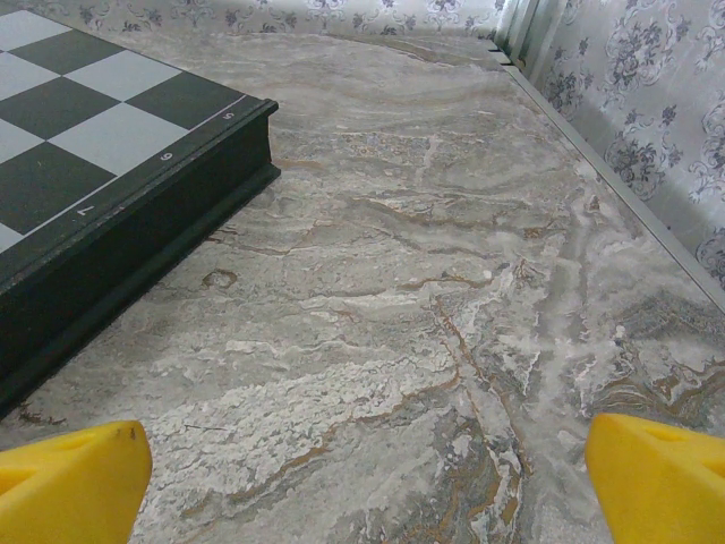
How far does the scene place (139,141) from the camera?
0.186m

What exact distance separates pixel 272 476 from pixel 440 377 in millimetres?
71

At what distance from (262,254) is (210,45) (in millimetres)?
228

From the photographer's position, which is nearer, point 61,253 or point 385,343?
point 61,253

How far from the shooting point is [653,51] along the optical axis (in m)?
0.330

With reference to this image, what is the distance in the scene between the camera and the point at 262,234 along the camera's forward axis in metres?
0.215

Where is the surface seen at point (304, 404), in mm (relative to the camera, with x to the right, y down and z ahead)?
(-22, 48, 161)

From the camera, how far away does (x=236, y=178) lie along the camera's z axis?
217 millimetres

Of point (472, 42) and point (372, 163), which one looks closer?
point (372, 163)

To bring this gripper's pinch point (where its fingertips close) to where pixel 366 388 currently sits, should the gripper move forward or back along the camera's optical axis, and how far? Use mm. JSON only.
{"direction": "forward", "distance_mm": 74}

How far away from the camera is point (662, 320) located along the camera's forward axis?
20.5cm

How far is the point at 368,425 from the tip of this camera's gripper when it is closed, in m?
0.068

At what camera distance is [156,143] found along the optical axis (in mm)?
187

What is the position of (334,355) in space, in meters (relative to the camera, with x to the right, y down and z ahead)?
(-0.012, 0.033, 0.175)

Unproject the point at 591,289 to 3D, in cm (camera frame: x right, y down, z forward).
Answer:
(11.1, 0.8, 21.4)

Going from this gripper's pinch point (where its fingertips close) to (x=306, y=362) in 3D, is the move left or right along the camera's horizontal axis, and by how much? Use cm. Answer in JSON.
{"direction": "left", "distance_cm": 2.3}

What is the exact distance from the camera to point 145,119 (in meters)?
0.197

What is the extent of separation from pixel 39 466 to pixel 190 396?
3.46 inches

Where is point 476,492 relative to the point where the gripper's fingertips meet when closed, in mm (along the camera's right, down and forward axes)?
(37, 38, 54)

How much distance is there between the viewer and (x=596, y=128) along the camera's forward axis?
0.390m

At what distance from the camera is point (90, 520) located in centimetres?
7.6

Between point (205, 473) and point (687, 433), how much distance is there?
13.2 cm

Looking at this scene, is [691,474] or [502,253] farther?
[502,253]

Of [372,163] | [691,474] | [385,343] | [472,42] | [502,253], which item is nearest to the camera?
[691,474]

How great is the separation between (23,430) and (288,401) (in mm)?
87

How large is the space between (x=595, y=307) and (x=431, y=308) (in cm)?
8.0

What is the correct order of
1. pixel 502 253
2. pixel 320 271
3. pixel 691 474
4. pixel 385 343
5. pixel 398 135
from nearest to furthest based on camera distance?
1. pixel 691 474
2. pixel 385 343
3. pixel 320 271
4. pixel 502 253
5. pixel 398 135
